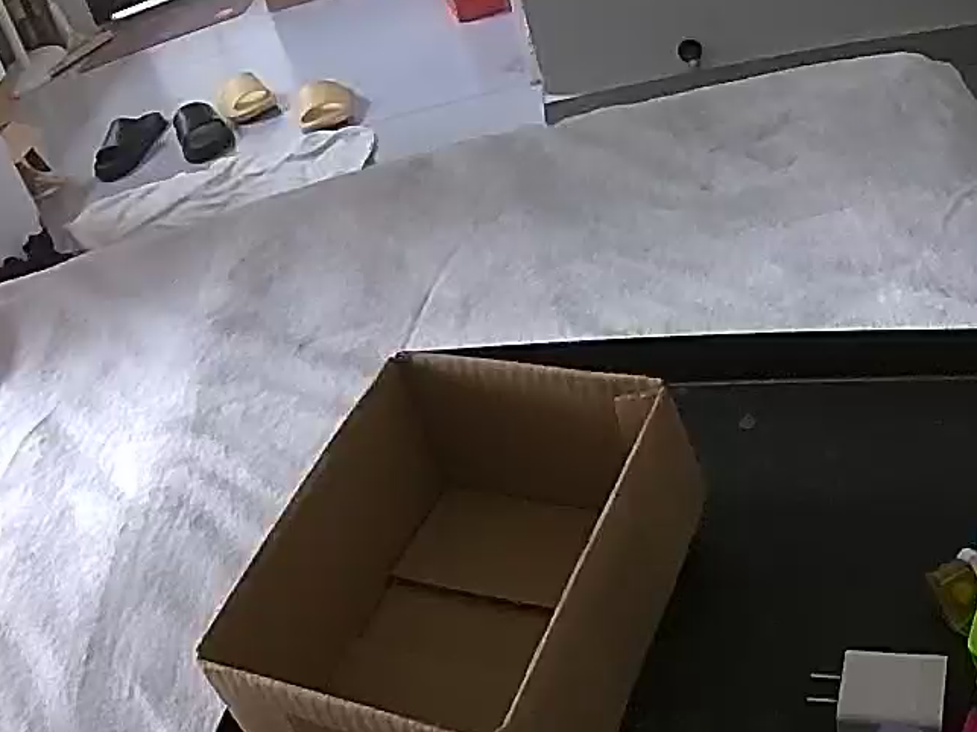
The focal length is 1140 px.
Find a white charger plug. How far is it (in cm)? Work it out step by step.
Location: (891, 693)
Endpoints: (837, 692), (945, 692)
Size in pixels = 945 - 837 = 108 px
Physical size ≈ 4.4 cm
Depth = focal length × physical size / size in pixels = 1140 × 4.4 / 108 = 46.4 cm
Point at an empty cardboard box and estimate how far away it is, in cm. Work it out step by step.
Location: (464, 606)
Endpoints: (291, 503), (651, 643)
Size in pixels = √((651 - 291)² + (643 - 503)²) = 386 px
Physical size ≈ 17.2 cm
Depth = focal length × physical size / size in pixels = 1140 × 17.2 / 386 = 50.8 cm
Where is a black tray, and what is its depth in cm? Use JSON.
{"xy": [778, 468], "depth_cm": 57.3}
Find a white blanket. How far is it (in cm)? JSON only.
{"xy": [17, 468], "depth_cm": 72.8}
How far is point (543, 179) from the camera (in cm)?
84.0
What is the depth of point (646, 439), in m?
0.474
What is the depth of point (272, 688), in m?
0.413
